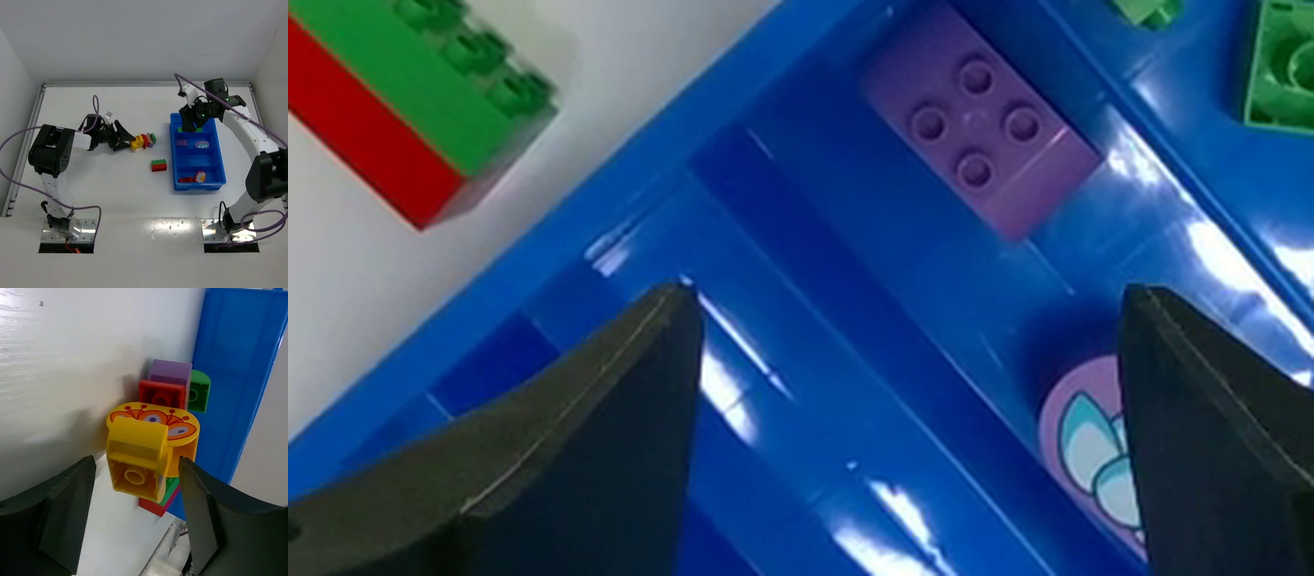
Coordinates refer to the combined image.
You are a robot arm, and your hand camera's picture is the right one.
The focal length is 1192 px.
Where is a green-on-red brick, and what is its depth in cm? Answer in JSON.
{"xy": [397, 83], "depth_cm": 29.3}
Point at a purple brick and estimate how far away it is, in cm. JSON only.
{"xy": [983, 119], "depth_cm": 29.0}
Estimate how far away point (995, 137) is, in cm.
29.1
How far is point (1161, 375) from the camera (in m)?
0.125
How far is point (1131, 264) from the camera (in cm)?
31.3
